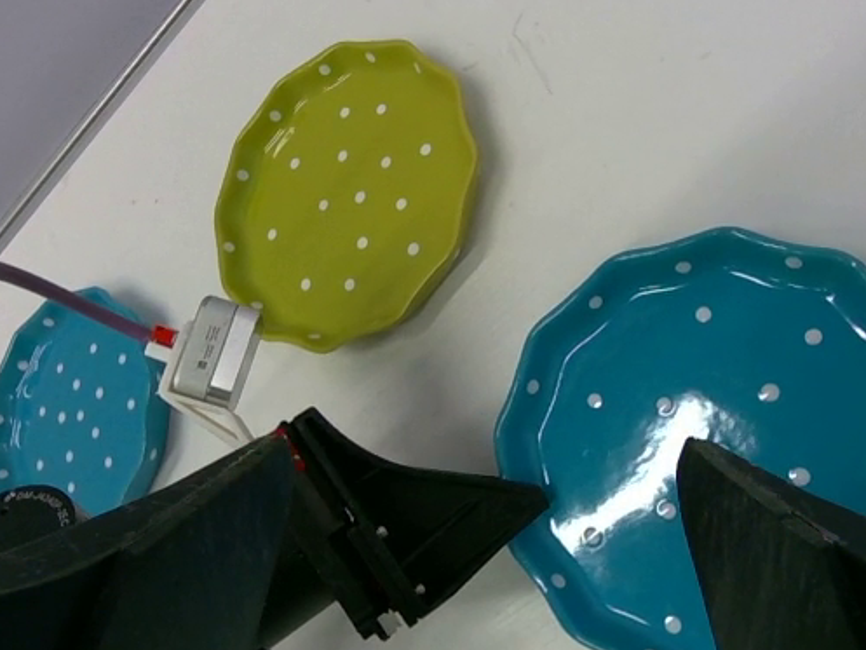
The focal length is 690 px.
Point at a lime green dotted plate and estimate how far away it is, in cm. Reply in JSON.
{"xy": [344, 201], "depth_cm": 42.0}
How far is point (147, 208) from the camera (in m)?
0.519
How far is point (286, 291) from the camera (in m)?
0.429
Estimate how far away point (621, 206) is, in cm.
34.5
